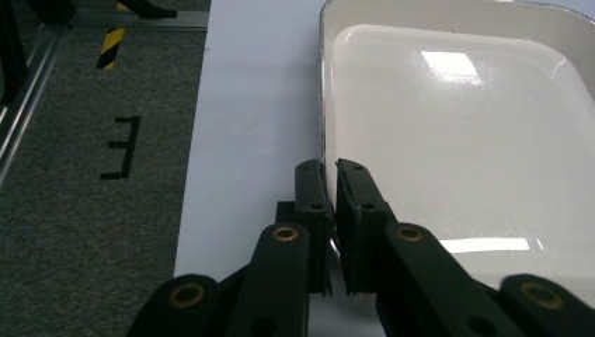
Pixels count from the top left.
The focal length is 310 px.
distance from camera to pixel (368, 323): 8.6 cm
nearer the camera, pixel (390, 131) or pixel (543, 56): pixel (390, 131)
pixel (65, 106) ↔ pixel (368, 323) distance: 107.3 cm
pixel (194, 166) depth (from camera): 12.3 cm
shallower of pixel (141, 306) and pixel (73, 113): pixel (141, 306)
